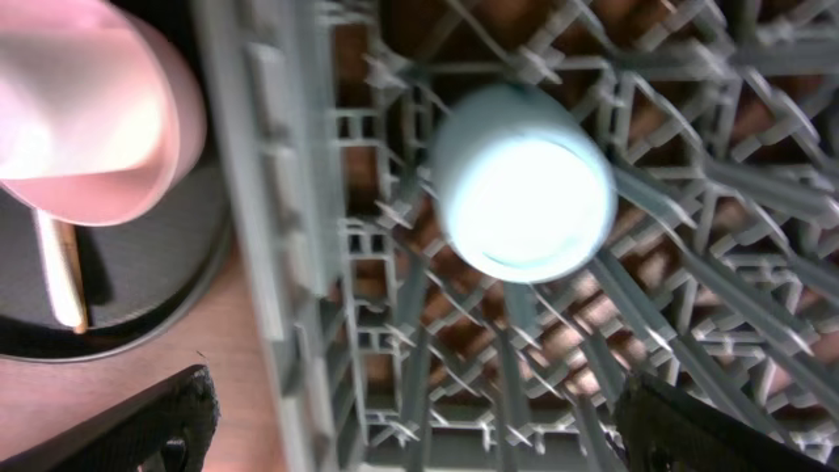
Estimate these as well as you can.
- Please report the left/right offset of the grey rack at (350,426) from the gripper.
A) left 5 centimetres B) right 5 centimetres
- A)
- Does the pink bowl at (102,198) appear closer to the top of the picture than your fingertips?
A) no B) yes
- B)
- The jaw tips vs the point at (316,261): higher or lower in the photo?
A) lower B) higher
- A)
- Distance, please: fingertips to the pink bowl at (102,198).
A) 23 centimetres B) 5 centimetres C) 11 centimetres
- A)
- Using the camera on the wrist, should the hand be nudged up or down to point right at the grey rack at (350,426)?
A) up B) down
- B)
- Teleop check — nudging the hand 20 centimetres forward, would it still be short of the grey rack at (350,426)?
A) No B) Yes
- A)
